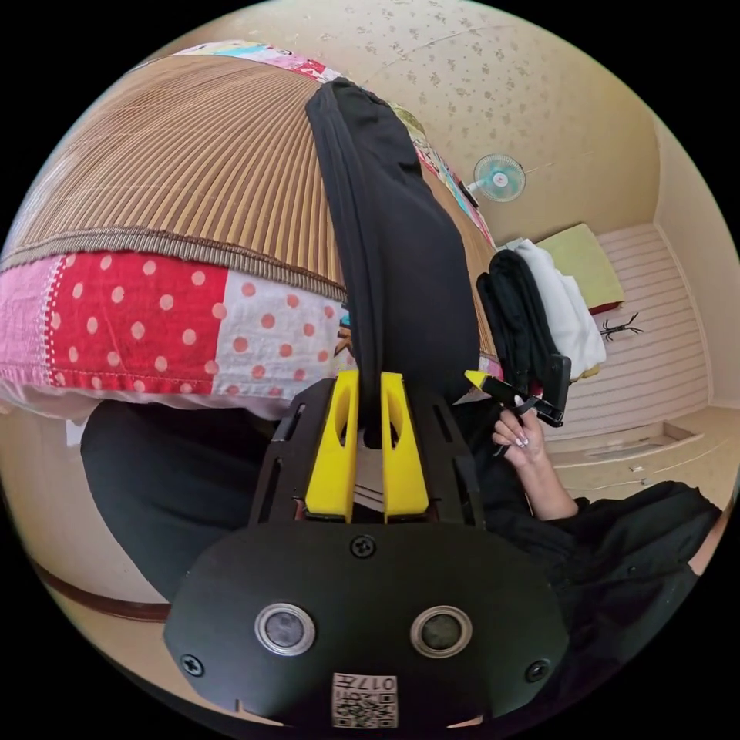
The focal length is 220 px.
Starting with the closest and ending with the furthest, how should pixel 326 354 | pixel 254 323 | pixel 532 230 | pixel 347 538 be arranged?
pixel 347 538 < pixel 254 323 < pixel 326 354 < pixel 532 230

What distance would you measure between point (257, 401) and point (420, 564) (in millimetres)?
166

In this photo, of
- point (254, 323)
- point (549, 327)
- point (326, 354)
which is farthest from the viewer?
point (549, 327)

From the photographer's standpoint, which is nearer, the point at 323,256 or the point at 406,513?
the point at 406,513

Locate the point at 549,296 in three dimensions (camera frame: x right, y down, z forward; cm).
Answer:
(48.1, -22.2, 44.8)

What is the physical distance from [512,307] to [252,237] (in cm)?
63.1

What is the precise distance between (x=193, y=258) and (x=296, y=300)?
78mm

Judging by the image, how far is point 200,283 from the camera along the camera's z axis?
10.2cm

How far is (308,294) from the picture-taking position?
15.6 centimetres

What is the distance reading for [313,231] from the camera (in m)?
0.17

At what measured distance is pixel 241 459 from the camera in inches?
7.42

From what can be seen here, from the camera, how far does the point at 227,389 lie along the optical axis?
0.14 metres

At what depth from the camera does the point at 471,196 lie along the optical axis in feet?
3.90

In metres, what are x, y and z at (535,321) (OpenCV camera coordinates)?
(0.453, -0.158, 0.490)

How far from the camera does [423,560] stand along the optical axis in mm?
42

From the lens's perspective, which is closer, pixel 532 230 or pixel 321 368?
pixel 321 368

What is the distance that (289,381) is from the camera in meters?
0.17

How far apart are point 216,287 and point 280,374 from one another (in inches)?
3.03

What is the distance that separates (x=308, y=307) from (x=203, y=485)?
17.0 cm

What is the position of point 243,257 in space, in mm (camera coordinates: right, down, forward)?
(-85, -80, 117)

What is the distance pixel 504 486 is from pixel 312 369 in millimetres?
514

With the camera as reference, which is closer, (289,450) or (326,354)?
(289,450)

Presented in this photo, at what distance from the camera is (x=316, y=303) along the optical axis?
16.2 centimetres
